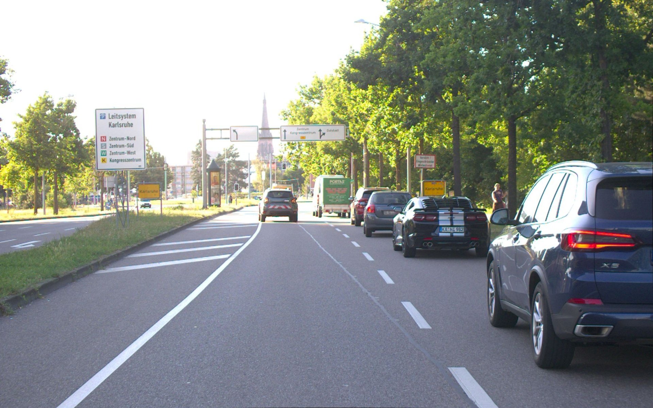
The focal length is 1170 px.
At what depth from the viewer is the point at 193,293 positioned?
1663 cm

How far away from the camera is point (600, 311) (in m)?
8.47

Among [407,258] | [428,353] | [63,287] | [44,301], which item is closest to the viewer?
[428,353]

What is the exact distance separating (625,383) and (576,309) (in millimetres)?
967

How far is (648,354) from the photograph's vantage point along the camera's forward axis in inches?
329

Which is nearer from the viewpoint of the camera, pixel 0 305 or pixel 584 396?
pixel 584 396

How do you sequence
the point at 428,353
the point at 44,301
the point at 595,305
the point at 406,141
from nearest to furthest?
the point at 595,305 < the point at 428,353 < the point at 44,301 < the point at 406,141

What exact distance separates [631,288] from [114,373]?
4175 millimetres

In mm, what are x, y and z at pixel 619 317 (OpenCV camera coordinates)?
(2125, 839, 8403)

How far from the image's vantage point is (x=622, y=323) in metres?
8.33

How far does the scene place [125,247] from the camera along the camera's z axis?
2561cm

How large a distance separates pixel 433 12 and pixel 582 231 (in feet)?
114

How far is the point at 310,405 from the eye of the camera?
26.7 feet

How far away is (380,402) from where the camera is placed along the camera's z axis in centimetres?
835

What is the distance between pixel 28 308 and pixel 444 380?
693 cm

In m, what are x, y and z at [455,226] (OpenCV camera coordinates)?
(2.70, 0.56, 24.02)

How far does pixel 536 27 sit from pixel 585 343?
1962cm

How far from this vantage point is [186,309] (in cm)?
1450

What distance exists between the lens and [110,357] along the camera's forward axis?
34.1 ft

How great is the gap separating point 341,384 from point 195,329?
146 inches

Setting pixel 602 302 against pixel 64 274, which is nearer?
pixel 602 302

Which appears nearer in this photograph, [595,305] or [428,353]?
[595,305]

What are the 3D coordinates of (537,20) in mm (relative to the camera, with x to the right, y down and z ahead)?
(4945, -4132, 26984)
